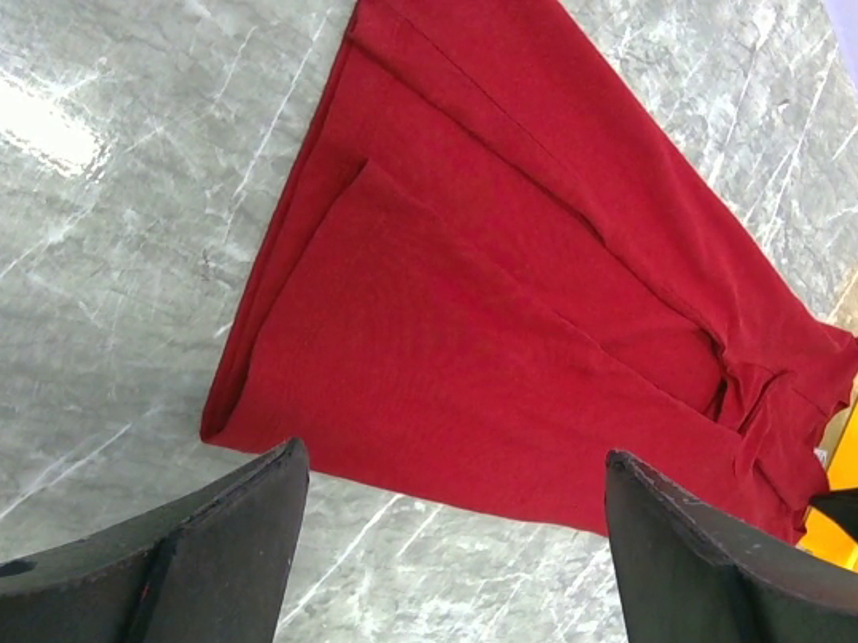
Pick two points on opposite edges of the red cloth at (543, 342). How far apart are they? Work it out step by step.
True span ≈ 26.7 cm
Endpoints: (499, 514), (613, 73)
Apparent span = √((613 - 499)² + (514 - 73)²) = 455 px
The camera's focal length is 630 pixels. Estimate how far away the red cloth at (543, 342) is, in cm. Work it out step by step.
Depth = focal length · true span / apparent span = 630 · 26.7 / 455 = 37.0 cm
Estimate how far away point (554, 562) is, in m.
0.44
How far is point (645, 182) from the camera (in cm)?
39.5
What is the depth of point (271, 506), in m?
0.12
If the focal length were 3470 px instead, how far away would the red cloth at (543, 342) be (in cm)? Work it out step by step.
Depth = focal length · true span / apparent span = 3470 · 26.7 / 455 = 203.6 cm
